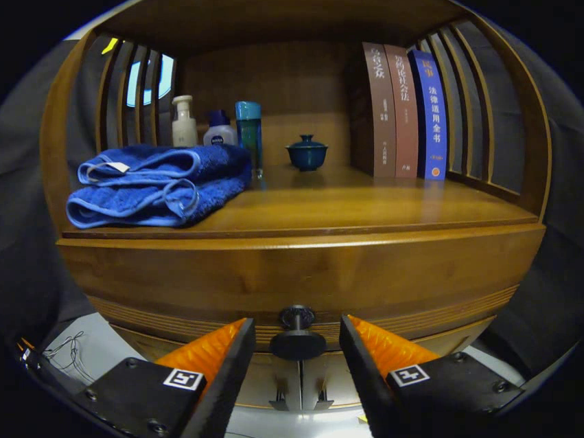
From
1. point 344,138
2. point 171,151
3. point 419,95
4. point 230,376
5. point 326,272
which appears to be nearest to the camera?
point 230,376

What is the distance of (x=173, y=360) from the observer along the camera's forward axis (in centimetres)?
7.4

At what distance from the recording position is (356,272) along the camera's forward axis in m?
0.135

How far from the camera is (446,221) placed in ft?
0.462

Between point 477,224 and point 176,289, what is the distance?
0.245 metres

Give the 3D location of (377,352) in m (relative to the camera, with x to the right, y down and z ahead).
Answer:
(0.042, 0.075, 0.086)

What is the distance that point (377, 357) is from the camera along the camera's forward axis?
8.1cm

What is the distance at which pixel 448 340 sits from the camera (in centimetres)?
15.5

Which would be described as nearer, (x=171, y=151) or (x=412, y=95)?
(x=171, y=151)

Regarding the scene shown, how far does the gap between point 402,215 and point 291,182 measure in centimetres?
16.0

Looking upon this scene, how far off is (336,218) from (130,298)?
0.649ft

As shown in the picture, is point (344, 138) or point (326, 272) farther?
point (344, 138)

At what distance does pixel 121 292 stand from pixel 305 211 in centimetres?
19.0

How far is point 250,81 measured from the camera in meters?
0.389

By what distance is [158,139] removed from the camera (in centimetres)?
35.5

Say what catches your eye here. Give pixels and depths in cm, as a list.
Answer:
- dark round knob [296, 344]: 11.2 cm
- small blue lidded bowl [307, 153]: 34.3 cm
- countertop [372, 206]: 18.1 cm

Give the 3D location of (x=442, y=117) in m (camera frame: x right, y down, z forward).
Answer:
(0.233, -0.185, 0.256)

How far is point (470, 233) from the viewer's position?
12.8cm
